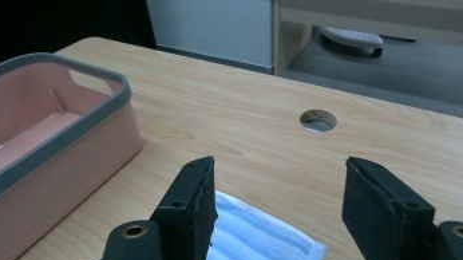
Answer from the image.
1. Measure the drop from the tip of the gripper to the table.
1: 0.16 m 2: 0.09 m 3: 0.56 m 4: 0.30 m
1
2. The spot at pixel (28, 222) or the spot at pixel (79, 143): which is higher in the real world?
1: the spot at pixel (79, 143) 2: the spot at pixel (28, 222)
1
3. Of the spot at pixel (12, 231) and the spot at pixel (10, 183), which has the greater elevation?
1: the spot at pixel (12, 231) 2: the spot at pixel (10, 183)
2
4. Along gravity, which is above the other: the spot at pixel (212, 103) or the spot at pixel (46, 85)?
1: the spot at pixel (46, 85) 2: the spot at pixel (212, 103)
1
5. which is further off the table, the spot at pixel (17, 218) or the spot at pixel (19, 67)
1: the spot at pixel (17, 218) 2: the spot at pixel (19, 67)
2
